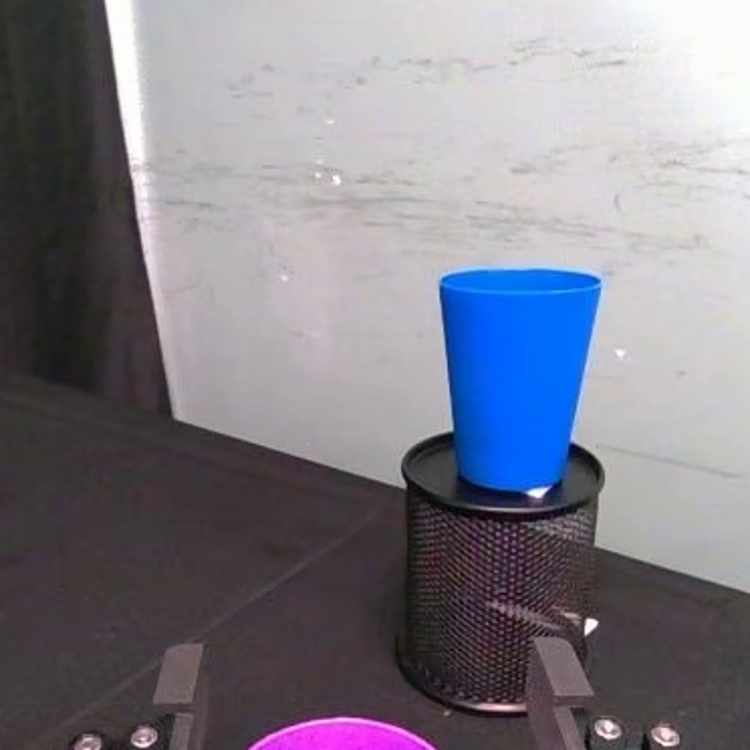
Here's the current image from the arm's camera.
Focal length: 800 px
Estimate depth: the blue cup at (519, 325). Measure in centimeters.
29.0 cm
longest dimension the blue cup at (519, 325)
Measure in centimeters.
9.4 cm
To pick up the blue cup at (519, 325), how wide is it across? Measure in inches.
2.0 in
